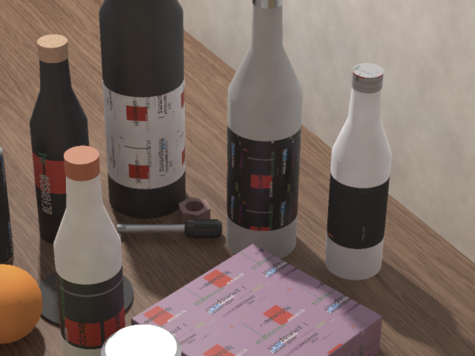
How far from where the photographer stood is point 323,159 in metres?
1.48

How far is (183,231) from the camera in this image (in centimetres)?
133.1

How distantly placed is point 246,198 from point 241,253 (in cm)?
6.1

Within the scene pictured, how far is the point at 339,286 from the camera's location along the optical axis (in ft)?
4.16

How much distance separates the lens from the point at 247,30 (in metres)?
1.95

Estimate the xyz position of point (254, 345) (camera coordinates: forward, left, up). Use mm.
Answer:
(1118, -16, -154)

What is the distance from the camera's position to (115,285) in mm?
1097

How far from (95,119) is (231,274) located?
41.9 cm

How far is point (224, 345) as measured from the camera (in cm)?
111.8

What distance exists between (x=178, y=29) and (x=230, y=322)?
319mm

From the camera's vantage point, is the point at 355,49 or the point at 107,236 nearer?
the point at 107,236

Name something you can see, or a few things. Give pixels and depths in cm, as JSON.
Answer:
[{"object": "bottle", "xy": [263, 140], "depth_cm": 122.1}, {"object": "nut", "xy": [194, 209], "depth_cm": 137.4}]

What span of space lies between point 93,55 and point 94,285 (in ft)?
2.22

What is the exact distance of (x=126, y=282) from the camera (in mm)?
1263

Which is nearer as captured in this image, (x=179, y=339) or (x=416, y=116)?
(x=179, y=339)

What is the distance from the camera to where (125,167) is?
1336 mm

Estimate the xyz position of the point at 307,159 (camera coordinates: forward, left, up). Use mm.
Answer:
(1477, -85, 23)

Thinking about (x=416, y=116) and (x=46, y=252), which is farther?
(x=416, y=116)
